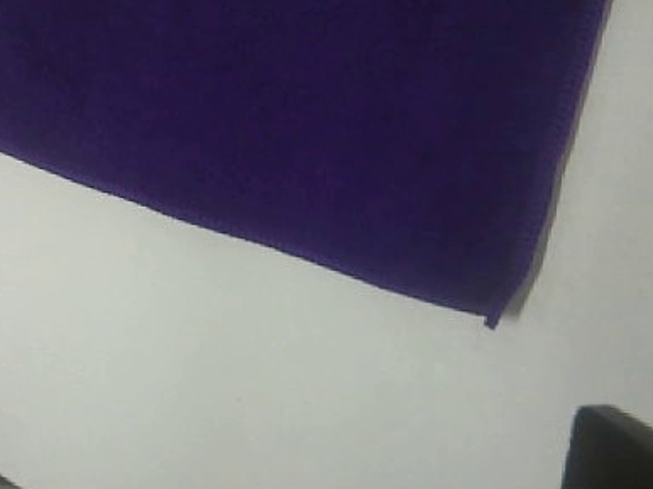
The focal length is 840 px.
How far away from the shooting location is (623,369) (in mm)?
266

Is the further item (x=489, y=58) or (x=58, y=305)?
(x=58, y=305)

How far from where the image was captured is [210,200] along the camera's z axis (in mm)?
330

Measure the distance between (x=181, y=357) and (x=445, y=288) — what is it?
11.6 cm

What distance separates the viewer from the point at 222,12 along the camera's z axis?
322 millimetres

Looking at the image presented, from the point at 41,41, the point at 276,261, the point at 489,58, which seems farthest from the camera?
the point at 41,41

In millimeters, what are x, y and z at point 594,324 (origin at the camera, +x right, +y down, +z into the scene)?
(81, 24, 269)

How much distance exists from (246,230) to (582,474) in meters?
0.22

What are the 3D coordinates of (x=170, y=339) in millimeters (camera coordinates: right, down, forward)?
(-64, 39, 343)

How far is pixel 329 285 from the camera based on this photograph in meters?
0.31

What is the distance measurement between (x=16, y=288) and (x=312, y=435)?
0.16 metres

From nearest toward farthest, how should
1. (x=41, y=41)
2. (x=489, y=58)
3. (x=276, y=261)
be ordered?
(x=489, y=58)
(x=276, y=261)
(x=41, y=41)

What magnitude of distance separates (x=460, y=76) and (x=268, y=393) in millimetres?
136

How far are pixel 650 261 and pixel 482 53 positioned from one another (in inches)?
3.23

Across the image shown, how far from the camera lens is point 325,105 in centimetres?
30.5

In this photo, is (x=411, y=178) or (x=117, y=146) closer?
(x=411, y=178)

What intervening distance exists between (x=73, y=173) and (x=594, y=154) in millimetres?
214

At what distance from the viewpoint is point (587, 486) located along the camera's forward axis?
117mm

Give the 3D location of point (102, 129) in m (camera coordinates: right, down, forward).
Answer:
(-0.095, -0.049, 0.353)

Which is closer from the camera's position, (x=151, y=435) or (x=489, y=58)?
(x=489, y=58)

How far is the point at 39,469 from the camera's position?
383mm

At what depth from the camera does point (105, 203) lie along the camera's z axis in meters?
0.36

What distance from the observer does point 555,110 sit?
27.1 cm
